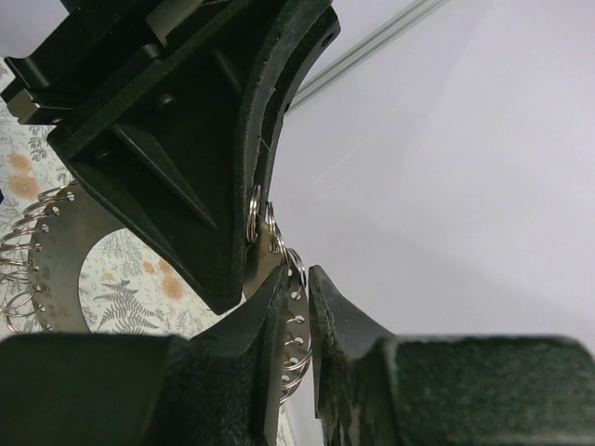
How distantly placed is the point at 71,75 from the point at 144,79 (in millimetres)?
21

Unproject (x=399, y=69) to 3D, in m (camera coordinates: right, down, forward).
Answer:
(0.222, -0.357, 0.816)

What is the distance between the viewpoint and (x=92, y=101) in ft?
0.362

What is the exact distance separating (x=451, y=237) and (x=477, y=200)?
83 millimetres

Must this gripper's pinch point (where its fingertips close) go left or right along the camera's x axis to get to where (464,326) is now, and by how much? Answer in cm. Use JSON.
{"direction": "right", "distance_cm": 28.5}

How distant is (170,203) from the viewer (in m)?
0.134

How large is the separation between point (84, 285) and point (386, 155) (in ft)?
1.991

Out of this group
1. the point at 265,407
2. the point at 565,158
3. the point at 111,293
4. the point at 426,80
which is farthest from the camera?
the point at 426,80

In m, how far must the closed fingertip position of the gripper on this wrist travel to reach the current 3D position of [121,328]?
0.459

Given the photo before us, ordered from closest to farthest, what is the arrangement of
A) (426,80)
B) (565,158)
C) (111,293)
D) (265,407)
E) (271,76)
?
(265,407) < (271,76) < (111,293) < (565,158) < (426,80)

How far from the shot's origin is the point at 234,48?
0.363ft

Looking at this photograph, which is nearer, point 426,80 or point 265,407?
point 265,407

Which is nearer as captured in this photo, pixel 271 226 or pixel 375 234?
pixel 271 226

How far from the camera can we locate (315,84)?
0.903 m

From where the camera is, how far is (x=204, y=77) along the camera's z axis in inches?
4.57

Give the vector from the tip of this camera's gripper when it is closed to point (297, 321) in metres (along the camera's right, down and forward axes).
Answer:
(-0.001, 0.021, 0.005)

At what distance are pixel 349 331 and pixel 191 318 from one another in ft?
1.987

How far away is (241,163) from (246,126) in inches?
0.48

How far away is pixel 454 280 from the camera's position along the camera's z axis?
656mm

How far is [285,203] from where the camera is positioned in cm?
88.4

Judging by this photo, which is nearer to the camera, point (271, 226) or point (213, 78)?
point (213, 78)

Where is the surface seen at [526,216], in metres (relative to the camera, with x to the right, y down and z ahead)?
(0.391, -0.019, 0.624)

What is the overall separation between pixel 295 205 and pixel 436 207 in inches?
12.70

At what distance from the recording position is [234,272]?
14.0cm

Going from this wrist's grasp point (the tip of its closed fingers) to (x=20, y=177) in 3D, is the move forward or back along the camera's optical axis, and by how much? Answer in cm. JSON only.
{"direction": "forward", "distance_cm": 34.7}

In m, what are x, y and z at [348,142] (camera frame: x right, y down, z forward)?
(0.109, -0.194, 0.837)

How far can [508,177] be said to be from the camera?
65.2 centimetres
